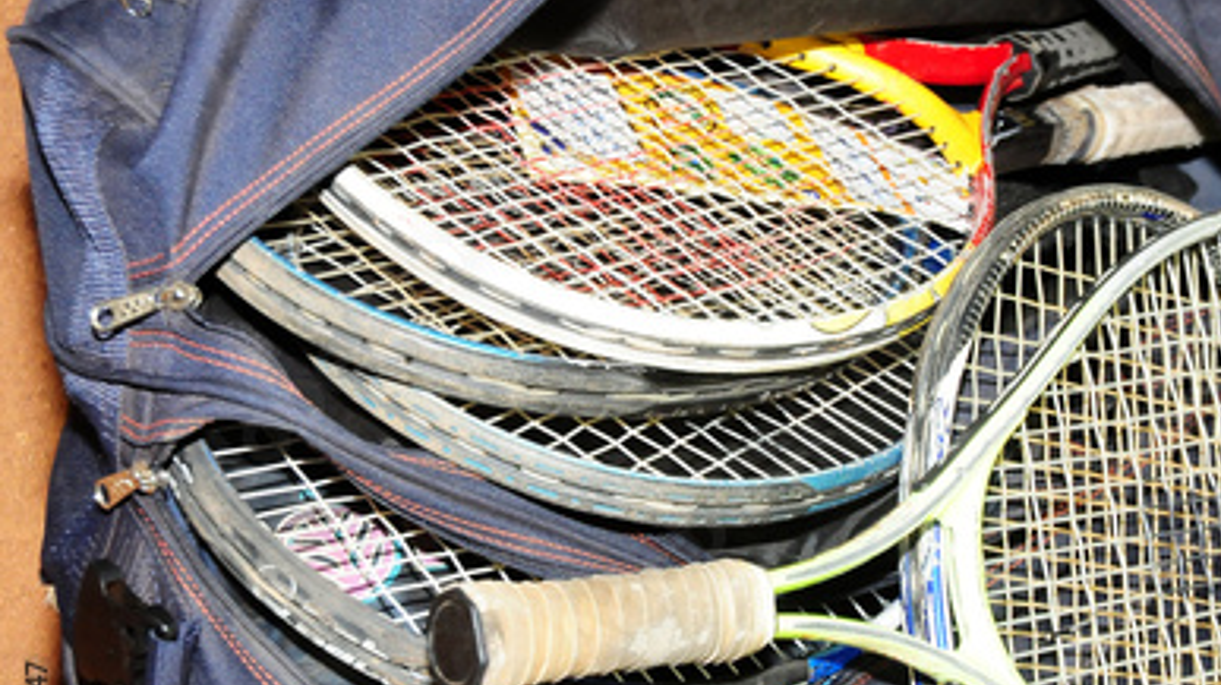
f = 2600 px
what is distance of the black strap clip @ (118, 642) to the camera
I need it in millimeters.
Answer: about 1111 millimetres
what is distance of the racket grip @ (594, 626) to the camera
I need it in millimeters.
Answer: about 1084 millimetres
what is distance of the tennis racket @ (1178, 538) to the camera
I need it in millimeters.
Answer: about 1320 millimetres
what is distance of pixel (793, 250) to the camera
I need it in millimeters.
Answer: about 1283 millimetres
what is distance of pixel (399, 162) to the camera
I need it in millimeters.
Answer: about 1194 millimetres
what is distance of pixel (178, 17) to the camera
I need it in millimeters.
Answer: about 1109 millimetres
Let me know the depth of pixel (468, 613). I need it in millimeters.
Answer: about 1047 millimetres
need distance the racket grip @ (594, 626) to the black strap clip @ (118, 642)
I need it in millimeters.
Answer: about 207 millimetres
